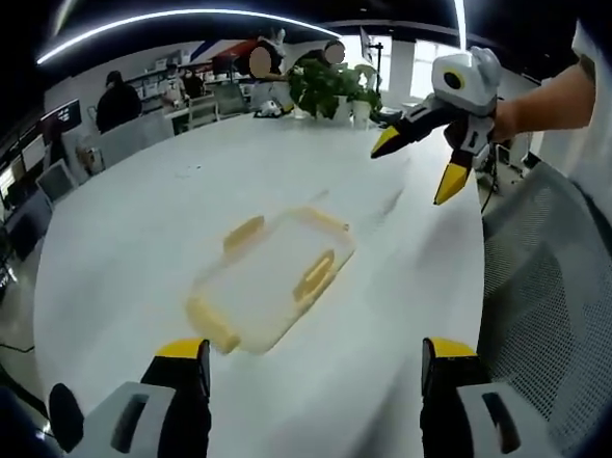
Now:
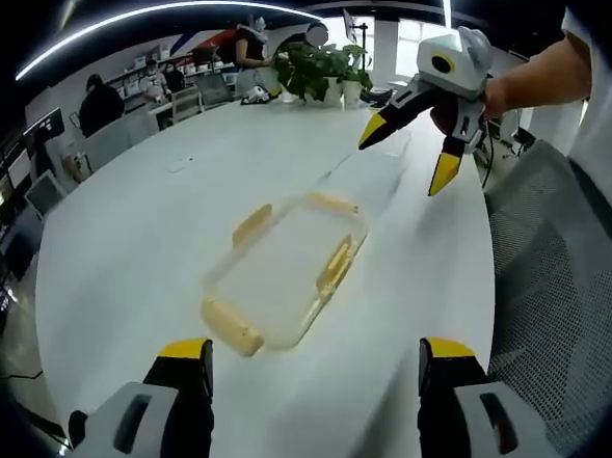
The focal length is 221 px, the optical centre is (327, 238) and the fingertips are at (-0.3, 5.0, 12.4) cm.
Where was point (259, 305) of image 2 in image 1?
[240, 309]
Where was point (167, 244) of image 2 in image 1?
[164, 245]
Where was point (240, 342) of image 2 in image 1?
[218, 339]
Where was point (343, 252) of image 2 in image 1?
[323, 266]
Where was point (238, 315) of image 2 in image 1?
[220, 315]
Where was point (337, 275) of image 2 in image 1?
[316, 287]
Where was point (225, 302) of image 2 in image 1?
[209, 303]
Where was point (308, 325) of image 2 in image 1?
[283, 331]
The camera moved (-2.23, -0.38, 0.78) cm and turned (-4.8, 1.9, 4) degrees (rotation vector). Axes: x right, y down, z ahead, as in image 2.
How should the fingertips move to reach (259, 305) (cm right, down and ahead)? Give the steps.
Same point in image 1: (240, 309)
Lens distortion: too large to triangulate
Estimated depth: about 18.3 cm
Right of the camera: about -6.1 cm
Down from the camera: about 5.9 cm
From the fingertips = (right, down, depth) - fingertips = (-6.1, 5.9, 18.3) - (-0.3, 5.0, 12.4) = (-5.8, 0.9, 5.9) cm
Would closing now pinch that exact spot? no
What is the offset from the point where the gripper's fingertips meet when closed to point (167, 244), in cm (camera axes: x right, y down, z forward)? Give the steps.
Same point in image 1: (164, 245)
Lens distortion: too large to triangulate
Estimated depth: about 23.0 cm
Right of the camera: about -20.6 cm
Down from the camera: about 0.7 cm
From the fingertips = (right, down, depth) - fingertips = (-20.6, 0.7, 23.0) - (-0.3, 5.0, 12.4) = (-20.3, -4.3, 10.6) cm
Would closing now pinch that exact spot? no
